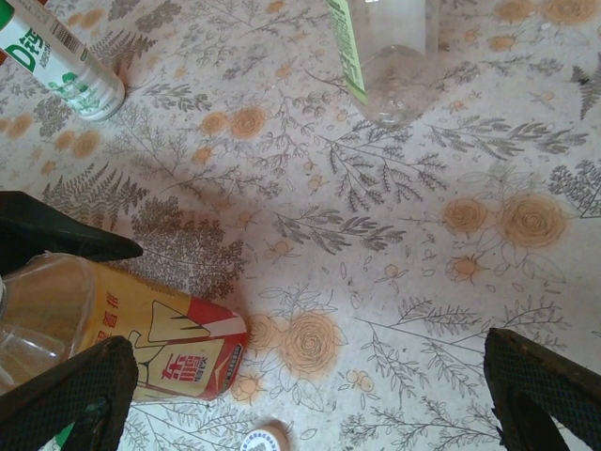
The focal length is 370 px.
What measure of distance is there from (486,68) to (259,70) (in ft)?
0.715

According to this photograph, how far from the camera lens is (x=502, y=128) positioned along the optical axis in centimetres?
27.5

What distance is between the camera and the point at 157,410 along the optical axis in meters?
0.275

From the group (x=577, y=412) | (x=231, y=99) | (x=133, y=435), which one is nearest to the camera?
(x=577, y=412)

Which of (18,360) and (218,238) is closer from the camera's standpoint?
(18,360)

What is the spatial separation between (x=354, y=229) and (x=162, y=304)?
14.8 cm

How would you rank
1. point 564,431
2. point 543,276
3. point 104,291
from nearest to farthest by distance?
point 104,291, point 564,431, point 543,276

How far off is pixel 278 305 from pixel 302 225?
66mm

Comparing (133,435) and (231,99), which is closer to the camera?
(133,435)

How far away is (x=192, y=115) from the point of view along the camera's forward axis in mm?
391

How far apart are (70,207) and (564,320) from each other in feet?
1.493

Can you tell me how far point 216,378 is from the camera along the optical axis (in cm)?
23.5

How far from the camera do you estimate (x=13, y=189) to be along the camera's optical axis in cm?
44.2

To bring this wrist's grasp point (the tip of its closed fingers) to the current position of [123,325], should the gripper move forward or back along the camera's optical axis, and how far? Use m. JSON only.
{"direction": "forward", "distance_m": 0.076}

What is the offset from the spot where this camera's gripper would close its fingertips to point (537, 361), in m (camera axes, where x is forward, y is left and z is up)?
(-0.022, -0.046, 0.005)

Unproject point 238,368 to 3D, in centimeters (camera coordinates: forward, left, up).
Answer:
(26.5, 4.6, -10.1)

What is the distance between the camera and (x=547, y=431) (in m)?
0.079

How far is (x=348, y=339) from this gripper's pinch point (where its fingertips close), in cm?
16.4

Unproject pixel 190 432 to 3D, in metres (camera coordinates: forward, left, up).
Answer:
(0.260, 0.080, -0.146)

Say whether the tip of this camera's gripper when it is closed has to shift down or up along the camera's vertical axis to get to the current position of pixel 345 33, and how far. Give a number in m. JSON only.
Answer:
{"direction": "up", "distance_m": 0.157}

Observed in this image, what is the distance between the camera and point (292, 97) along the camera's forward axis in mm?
355

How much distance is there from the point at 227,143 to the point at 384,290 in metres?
0.209

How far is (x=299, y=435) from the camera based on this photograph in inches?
9.36

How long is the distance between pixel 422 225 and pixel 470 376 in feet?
0.339

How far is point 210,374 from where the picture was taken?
0.747 feet

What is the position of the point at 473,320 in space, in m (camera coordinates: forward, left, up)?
(0.232, -0.109, -0.058)
